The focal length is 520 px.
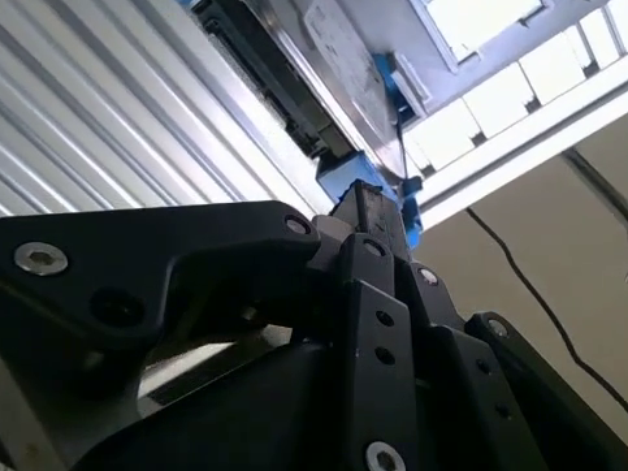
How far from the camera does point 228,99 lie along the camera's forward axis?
0.331 meters

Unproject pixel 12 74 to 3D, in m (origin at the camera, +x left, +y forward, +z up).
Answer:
(0.187, 0.330, 0.100)

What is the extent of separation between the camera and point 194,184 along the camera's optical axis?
0.366 m

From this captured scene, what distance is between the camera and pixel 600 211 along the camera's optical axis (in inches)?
49.75

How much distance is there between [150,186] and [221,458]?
12.85 inches

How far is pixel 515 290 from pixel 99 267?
1492 mm

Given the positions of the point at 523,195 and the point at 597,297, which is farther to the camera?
the point at 597,297

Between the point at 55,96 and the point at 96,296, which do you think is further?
the point at 55,96

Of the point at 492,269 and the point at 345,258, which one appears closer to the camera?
the point at 345,258

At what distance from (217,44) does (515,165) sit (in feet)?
0.797

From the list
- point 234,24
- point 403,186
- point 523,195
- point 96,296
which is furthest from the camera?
point 523,195

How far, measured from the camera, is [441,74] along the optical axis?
304mm

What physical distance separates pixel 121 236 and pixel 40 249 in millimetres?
13

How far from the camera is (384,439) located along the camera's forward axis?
2.67 inches

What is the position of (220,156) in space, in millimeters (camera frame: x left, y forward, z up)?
(63, 353, 53)

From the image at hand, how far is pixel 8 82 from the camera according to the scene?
1.092 ft

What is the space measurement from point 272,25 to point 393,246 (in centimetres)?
8.0

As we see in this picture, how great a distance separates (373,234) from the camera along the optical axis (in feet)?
0.435

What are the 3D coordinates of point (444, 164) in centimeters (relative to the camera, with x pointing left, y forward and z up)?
(-8.9, 34.6, 4.8)

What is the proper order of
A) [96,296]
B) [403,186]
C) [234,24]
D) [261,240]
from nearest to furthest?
[96,296]
[261,240]
[234,24]
[403,186]

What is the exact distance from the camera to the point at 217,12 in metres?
0.157

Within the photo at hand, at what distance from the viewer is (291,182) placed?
1.184 ft

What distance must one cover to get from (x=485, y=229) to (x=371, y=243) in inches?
49.64
